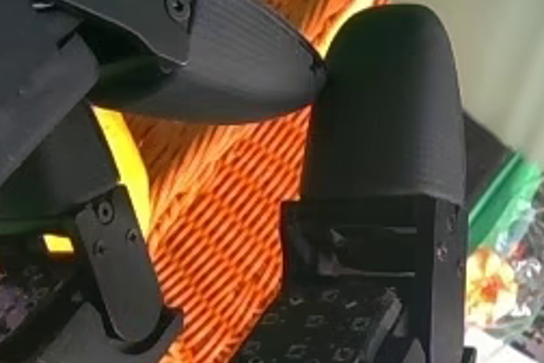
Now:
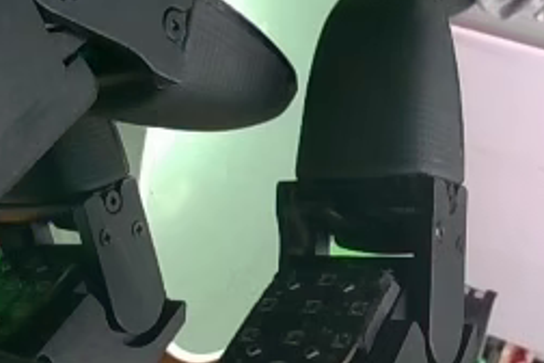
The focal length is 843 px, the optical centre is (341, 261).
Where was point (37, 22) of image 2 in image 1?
on the gripper
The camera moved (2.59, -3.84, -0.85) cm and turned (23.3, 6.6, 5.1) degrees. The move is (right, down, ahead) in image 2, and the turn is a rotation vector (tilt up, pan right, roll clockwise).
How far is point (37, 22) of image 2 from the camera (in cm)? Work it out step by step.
In image 1: it moves with the camera, so can't triangulate
Depth ≈ 10.8 cm
